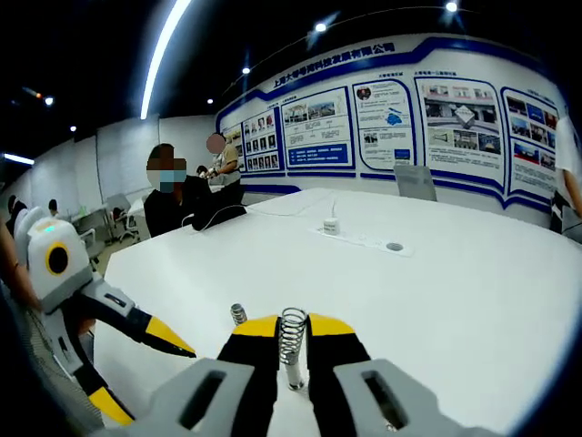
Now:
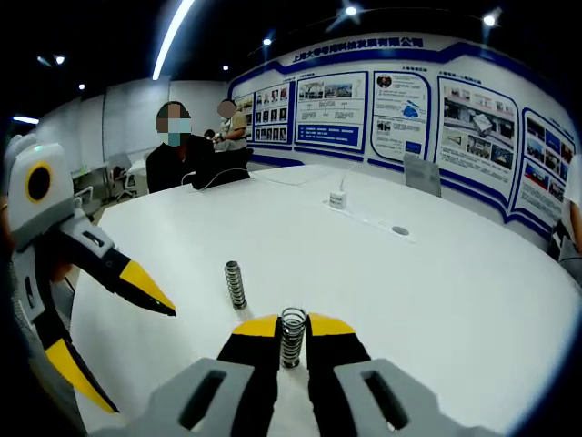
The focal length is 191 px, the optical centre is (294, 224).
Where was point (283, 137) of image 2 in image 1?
[275, 163]
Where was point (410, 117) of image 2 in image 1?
[394, 125]
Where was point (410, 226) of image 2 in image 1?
[404, 239]
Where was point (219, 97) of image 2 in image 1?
[207, 131]
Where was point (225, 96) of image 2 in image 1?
[213, 129]
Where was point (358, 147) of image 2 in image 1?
[349, 163]
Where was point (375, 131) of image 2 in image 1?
[362, 145]
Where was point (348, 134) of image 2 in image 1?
[338, 152]
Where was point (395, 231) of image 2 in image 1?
[389, 248]
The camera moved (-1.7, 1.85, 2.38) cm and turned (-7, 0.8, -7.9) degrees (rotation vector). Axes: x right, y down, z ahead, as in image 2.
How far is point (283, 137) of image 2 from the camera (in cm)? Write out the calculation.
In image 1: (275, 163)
Lens distortion: too large to triangulate
Estimated depth ≈ 297.1 cm
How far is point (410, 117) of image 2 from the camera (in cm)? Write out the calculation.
In image 1: (394, 125)
Lens distortion: too large to triangulate
Estimated depth ≈ 150.4 cm
